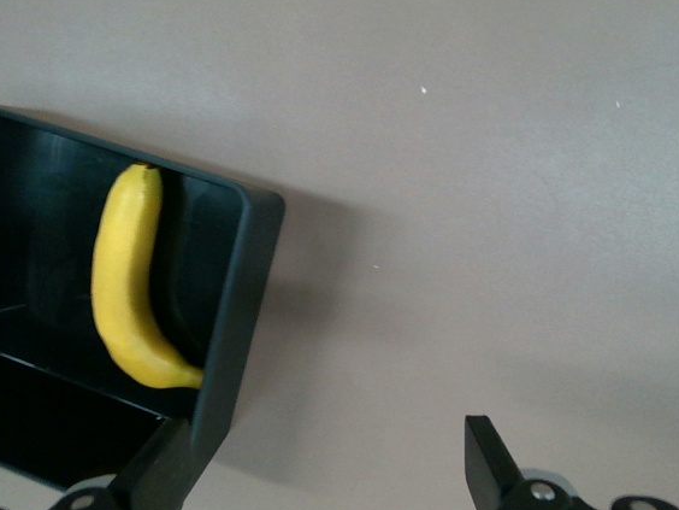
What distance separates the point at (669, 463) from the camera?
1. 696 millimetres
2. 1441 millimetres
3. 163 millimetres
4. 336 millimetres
4.

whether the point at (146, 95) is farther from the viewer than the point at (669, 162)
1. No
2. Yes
2.

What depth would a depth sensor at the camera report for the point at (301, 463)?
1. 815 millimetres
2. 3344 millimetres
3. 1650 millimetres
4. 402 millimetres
4.

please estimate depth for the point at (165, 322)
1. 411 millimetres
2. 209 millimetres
1.

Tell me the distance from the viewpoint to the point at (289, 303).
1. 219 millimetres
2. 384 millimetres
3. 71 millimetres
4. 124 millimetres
2.

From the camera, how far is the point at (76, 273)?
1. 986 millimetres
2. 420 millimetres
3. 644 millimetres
2.

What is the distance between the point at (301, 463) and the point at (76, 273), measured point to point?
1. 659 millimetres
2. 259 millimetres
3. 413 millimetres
2.

